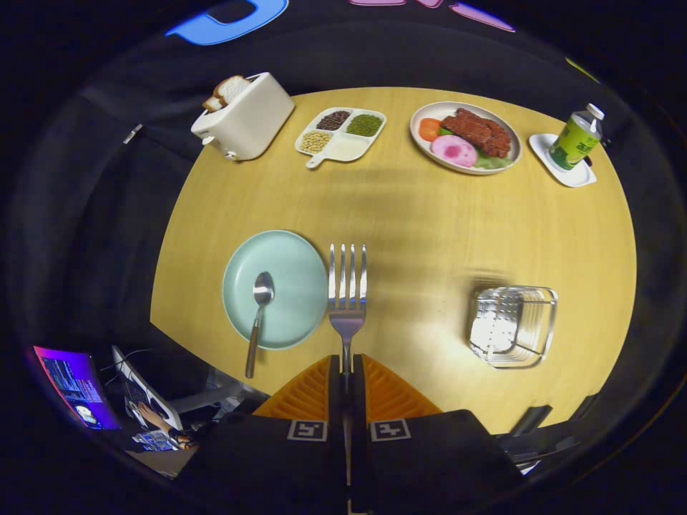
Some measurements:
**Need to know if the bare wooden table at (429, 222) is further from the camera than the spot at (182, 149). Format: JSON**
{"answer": false}

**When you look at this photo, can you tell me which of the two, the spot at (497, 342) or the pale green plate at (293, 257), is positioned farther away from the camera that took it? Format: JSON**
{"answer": "pale green plate at (293, 257)"}

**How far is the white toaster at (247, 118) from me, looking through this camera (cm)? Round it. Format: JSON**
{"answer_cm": 38}

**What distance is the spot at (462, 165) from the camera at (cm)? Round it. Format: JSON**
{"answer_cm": 33}

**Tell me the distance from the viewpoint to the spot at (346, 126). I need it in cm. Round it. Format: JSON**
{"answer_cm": 42}

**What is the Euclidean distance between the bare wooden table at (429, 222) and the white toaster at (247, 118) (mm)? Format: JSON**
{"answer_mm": 434}

